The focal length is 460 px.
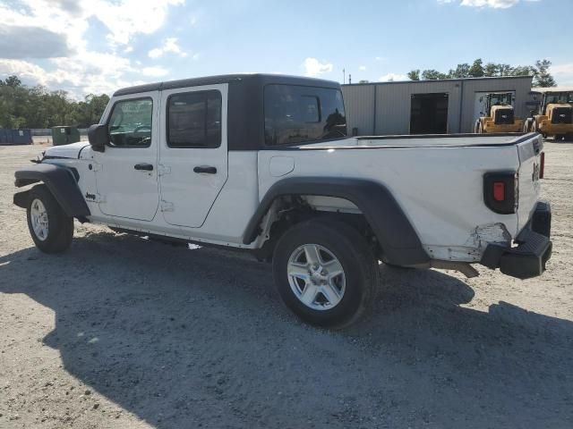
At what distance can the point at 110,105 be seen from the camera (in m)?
5.08

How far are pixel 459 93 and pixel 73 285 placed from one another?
94.7 feet

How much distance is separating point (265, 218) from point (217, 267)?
5.22ft

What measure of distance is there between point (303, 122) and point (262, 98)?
0.60m

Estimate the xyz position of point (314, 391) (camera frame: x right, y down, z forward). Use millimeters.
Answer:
(175, 1096, 2877)

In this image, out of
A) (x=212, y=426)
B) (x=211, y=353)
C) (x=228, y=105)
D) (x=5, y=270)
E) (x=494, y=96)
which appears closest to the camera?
(x=212, y=426)

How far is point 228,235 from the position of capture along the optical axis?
4066 millimetres

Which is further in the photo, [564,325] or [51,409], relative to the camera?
[564,325]

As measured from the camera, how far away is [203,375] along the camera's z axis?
3.06m

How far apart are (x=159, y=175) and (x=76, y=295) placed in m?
1.41

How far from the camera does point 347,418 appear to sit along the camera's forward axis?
8.57 ft

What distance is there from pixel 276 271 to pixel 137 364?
124 centimetres

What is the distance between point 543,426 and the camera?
98.5 inches

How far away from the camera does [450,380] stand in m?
2.96

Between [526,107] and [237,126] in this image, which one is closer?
[237,126]

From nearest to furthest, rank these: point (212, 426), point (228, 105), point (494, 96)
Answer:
point (212, 426)
point (228, 105)
point (494, 96)

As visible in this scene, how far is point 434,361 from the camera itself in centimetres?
319

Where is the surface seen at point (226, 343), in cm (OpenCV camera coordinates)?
(-45, 97, 349)

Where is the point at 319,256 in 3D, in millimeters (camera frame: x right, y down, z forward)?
(253, 329, 3592)

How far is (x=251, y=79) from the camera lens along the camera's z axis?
3.88 meters

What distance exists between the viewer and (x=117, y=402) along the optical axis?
2807 mm

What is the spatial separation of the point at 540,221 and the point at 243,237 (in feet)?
7.80

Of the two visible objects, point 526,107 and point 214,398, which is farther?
point 526,107
